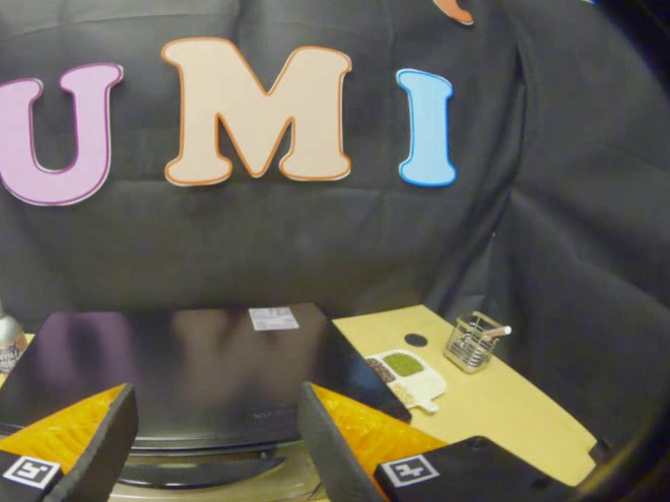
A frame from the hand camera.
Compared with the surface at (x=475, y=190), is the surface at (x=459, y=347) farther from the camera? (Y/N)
N.
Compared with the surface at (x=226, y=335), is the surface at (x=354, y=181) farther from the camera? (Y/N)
Y.
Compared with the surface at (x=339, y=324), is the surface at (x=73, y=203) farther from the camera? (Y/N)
N.
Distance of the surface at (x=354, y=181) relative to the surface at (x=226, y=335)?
46.3 centimetres.
